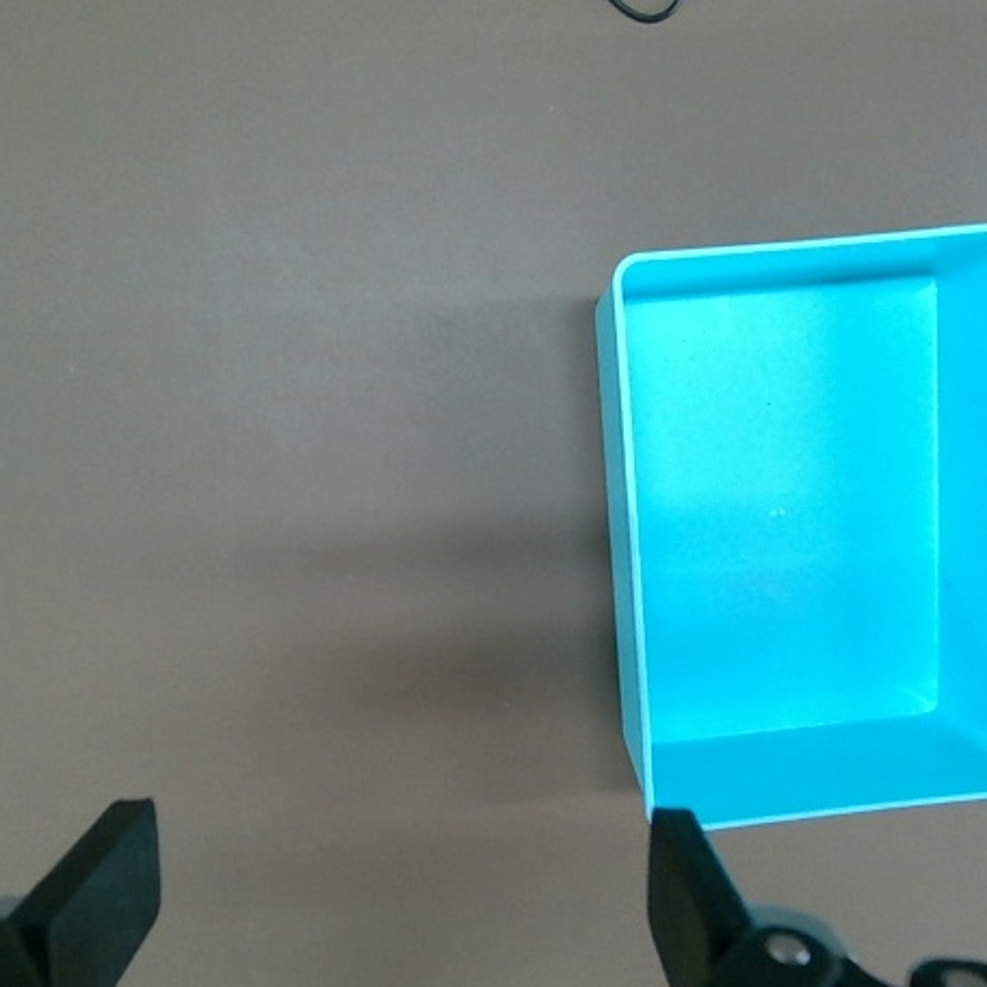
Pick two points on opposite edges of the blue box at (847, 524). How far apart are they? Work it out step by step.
Physical size ≈ 31.8 cm
Endpoints: (829, 242), (867, 810)
Size in the image = √((867 − 829)² + (810 − 242)²) = 569 px
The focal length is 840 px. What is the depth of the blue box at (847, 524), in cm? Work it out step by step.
Depth = focal length × physical size / size in the image = 840 × 31.8 / 569 = 46.9 cm
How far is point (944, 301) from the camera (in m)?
0.527
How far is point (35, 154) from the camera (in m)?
0.500
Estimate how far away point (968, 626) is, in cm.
53.5
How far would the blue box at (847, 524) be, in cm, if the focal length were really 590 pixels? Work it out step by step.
Depth = focal length × physical size / size in the image = 590 × 31.8 / 569 = 33.0 cm
